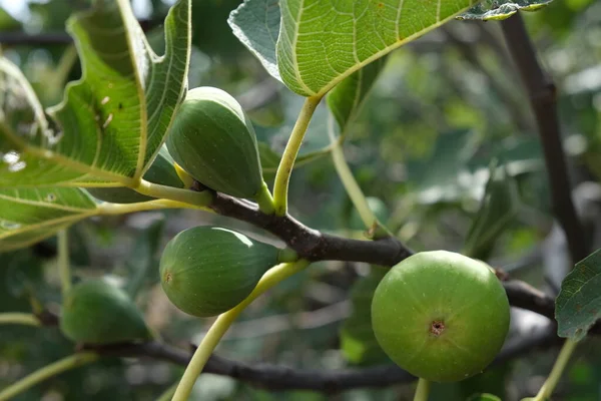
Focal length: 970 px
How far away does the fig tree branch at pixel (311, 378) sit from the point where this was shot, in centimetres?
around 42.8 cm
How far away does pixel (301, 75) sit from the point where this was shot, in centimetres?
around 31.1 cm
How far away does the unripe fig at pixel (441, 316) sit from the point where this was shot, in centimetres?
around 30.3 cm
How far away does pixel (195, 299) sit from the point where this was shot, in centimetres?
around 31.3 cm
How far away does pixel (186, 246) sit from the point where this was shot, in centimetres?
around 31.7 cm
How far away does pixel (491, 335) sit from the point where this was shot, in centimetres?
around 30.5 cm
